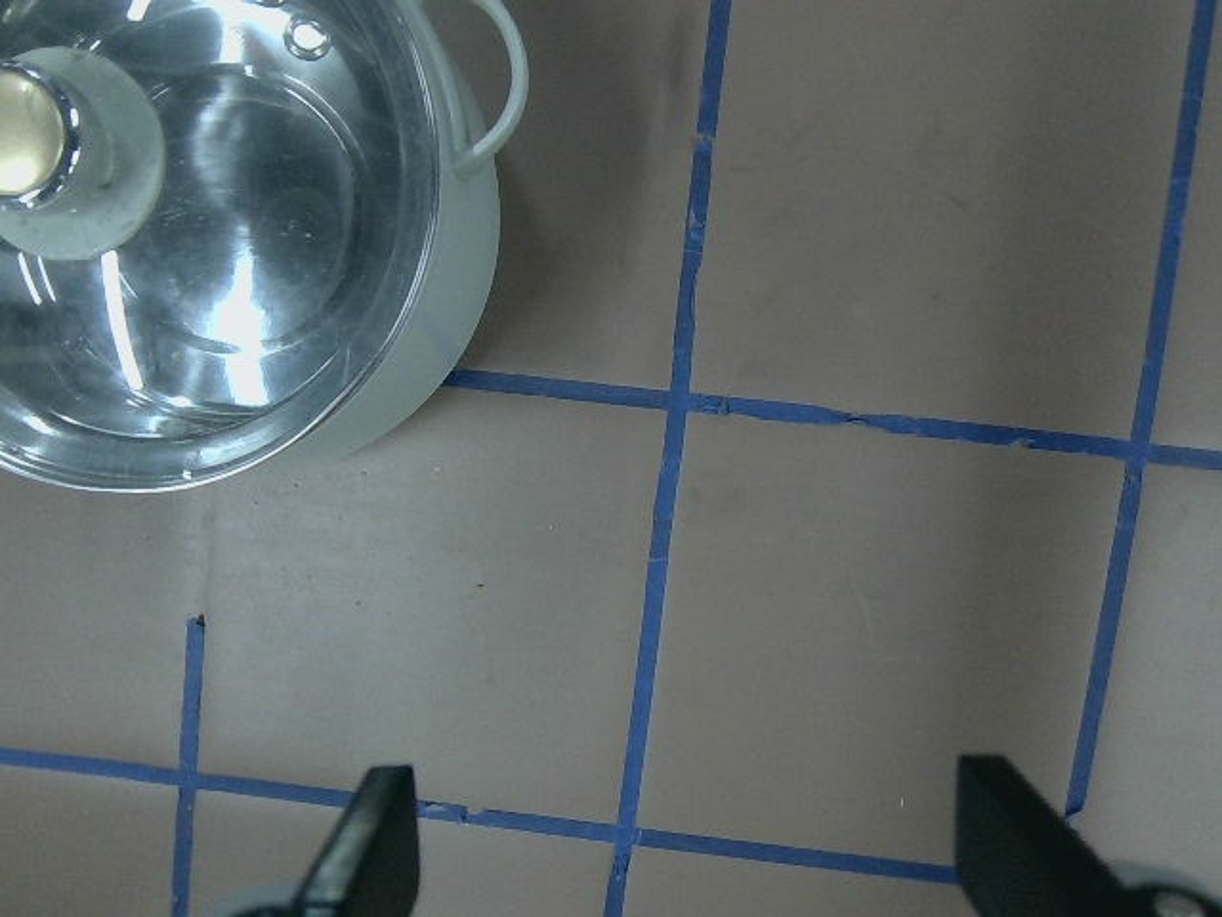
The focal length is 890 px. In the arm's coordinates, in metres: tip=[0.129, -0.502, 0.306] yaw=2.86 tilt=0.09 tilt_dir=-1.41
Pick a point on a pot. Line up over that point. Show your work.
Pot: at (252, 205)
Going straight down, the gripper lands at: (662, 549)
Gap right in the picture: about -0.183 m
Gap up in the picture: about 0.170 m
Picture right, in the arm's axes = (cos(yaw), sin(yaw)) = (cos(2.86), sin(2.86)) = (-0.961, 0.278)
Picture up, in the arm's axes = (-sin(yaw), cos(yaw)) = (-0.278, -0.961)
Move = gap right * picture right + gap up * picture up = -0.183 * (-0.961, 0.278) + 0.170 * (-0.278, -0.961) = (0.129, -0.214) m
Goal = tip + move = (0.129, -0.502) + (0.129, -0.214) = (0.258, -0.716) m
Distance to move = sqrt(0.129^2 + (-0.214)^2) = 0.250 m
Already lined up (within 0.02 m)? 0.250 >= 0.02, so no
